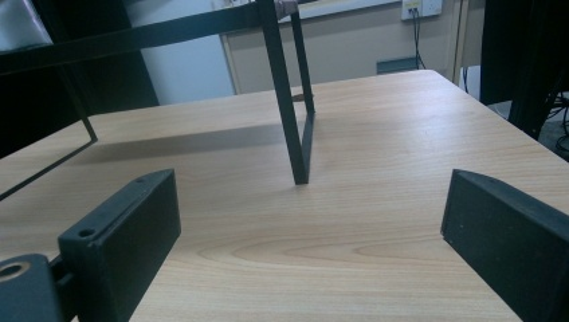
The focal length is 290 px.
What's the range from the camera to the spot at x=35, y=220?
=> ~0.270 m
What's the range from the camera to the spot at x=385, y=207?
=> ~0.200 m
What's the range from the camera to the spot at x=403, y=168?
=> ~0.240 m
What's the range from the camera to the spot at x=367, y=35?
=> ~1.474 m
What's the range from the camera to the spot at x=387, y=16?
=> ~1.422 m
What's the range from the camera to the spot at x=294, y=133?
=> ~0.221 m
